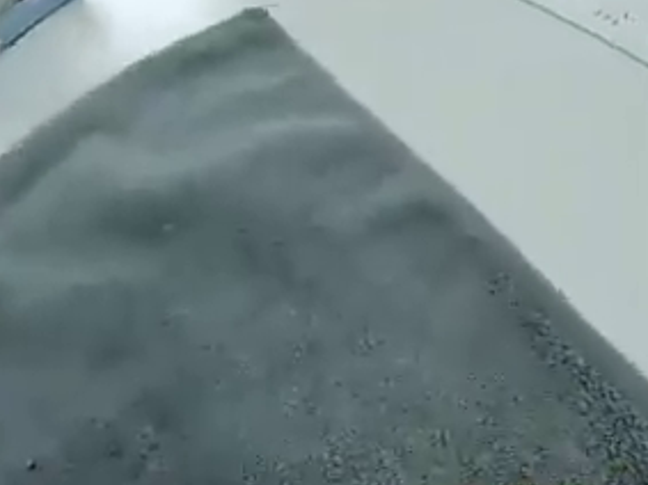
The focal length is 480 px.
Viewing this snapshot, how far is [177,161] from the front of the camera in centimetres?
19.9

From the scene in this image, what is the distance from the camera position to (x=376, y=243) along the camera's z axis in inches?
6.09

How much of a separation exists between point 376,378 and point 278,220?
0.220ft

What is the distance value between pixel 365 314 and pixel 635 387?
81mm

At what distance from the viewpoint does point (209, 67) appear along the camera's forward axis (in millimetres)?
246

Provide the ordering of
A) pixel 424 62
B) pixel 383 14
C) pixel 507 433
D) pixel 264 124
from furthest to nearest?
pixel 383 14
pixel 424 62
pixel 264 124
pixel 507 433

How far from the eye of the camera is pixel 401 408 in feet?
0.399

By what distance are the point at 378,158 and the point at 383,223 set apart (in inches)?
1.22

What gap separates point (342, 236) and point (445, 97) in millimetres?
91

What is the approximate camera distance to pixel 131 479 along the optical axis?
0.416 ft

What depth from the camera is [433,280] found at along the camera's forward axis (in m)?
0.143

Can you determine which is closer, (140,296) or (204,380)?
(204,380)

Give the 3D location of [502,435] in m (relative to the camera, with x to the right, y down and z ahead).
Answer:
(0.043, 0.050, 0.110)

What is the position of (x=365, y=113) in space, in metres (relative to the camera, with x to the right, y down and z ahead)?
(0.015, -0.054, 0.199)

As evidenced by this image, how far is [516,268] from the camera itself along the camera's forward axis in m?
0.140

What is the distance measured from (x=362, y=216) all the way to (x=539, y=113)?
9.6 centimetres

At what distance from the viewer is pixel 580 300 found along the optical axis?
0.136 m

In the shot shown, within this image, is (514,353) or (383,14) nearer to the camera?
(514,353)

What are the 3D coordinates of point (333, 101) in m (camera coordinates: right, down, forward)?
(0.001, -0.060, 0.206)

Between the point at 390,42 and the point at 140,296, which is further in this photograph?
the point at 390,42

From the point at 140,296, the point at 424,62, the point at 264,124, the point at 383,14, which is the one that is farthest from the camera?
the point at 383,14

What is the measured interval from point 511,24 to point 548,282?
17.2cm

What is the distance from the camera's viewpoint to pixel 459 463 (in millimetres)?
109
